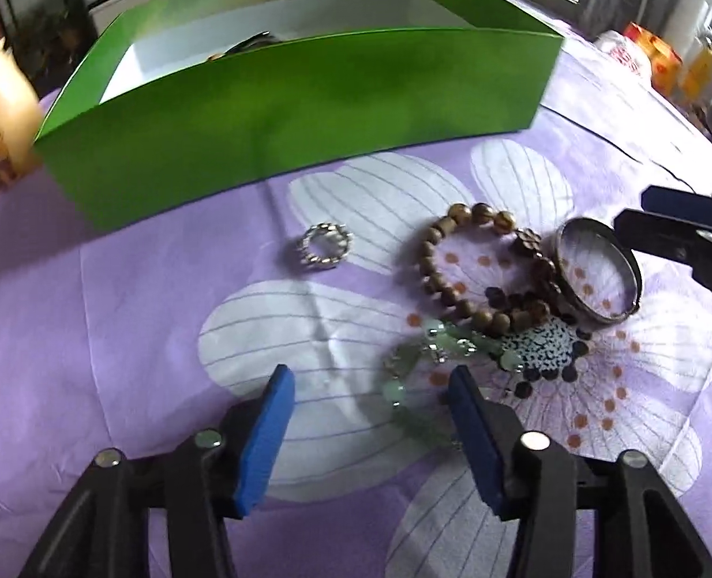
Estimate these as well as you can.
estimated depth of the green box seen at (313, 107) (centimeters) = 14.4
the spot at (653, 287) → the green box seen at (313, 107) length (centimeters) = 20.1
measured depth of the spot at (486, 200) (centimeters) = 17.0
real distance the spot at (585, 179) to the spot at (489, 228) (centimeters) = 9.2
sensor-to-spot at (489, 228) distance (centimeters) = 16.0
